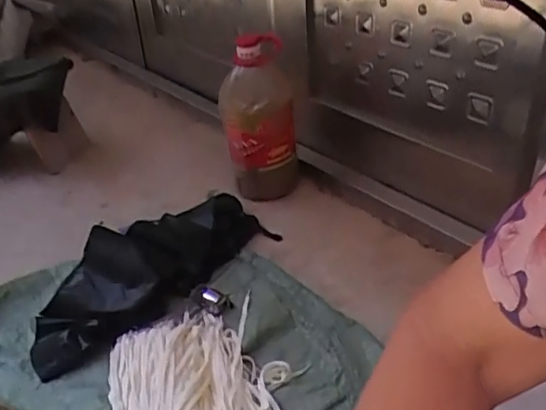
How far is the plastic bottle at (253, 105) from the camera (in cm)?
125.9
